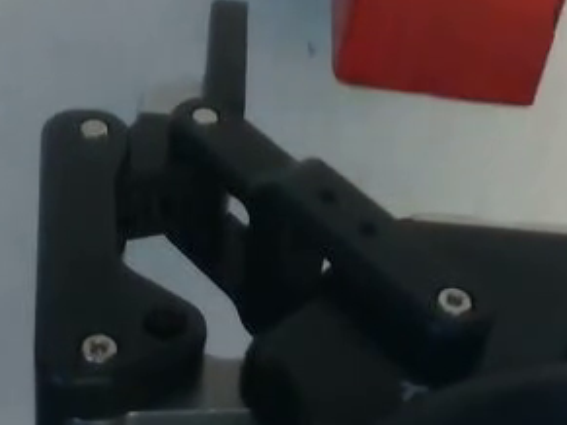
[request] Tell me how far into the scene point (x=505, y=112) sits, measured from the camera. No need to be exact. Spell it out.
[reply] Four hundred five millimetres.
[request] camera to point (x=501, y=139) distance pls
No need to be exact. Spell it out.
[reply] Four hundred twelve millimetres.
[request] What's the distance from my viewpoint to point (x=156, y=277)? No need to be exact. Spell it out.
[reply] Four hundred fifty-seven millimetres.
